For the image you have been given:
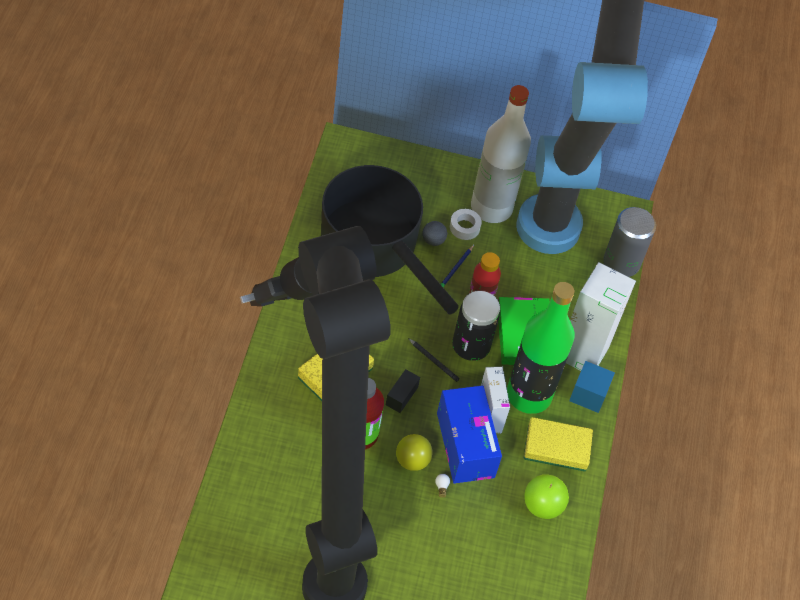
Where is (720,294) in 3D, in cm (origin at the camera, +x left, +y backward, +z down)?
(-79.2, -366.5, -1.4)

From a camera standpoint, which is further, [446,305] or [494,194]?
[494,194]

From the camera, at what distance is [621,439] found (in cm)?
340.9

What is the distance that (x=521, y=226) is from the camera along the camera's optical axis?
8.439 feet

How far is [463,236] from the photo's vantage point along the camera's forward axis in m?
2.57

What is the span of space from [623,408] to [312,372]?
128.0cm

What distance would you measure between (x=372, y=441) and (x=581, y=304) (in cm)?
39.1

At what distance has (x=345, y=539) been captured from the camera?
6.592ft

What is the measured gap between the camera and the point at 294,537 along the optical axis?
224.0 cm

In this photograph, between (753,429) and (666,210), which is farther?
(666,210)

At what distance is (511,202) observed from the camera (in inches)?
101.39

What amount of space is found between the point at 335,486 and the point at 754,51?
8.677 feet

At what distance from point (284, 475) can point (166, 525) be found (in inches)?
38.04

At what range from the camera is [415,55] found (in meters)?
2.68

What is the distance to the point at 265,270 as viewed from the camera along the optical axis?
3.57 metres

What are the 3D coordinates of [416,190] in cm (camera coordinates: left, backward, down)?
(-2.8, -251.1, -18.5)

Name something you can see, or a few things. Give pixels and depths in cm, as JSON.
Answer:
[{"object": "jar", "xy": [476, 325], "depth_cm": 235.8}, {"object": "bottle", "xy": [486, 274], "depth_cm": 242.9}]

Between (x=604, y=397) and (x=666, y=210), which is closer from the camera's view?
(x=604, y=397)
